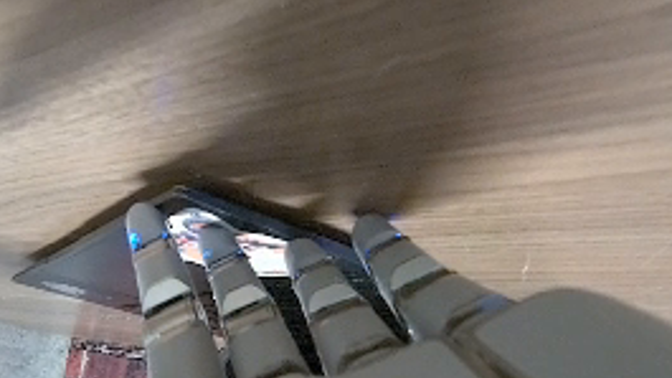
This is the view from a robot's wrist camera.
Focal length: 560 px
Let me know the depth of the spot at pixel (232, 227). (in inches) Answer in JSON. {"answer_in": 6.0}
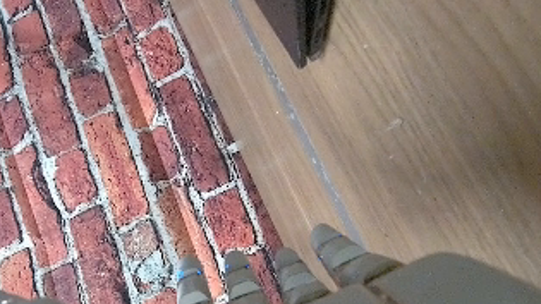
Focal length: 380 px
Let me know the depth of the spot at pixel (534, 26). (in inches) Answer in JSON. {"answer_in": 5.0}
